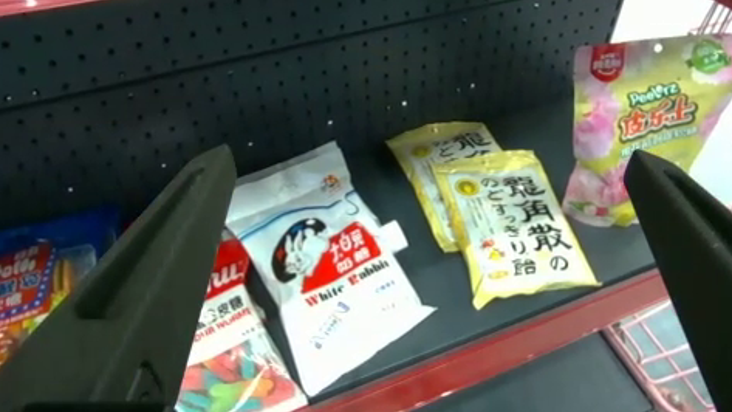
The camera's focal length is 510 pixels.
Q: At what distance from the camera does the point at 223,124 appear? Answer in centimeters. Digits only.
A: 56.8
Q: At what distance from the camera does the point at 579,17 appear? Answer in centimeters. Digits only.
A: 63.2
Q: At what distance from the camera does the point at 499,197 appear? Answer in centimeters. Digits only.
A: 56.3
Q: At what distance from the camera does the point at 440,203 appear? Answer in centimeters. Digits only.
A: 57.5
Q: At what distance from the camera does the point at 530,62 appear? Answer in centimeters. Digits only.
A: 65.6
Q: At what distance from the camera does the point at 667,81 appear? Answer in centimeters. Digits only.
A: 47.3
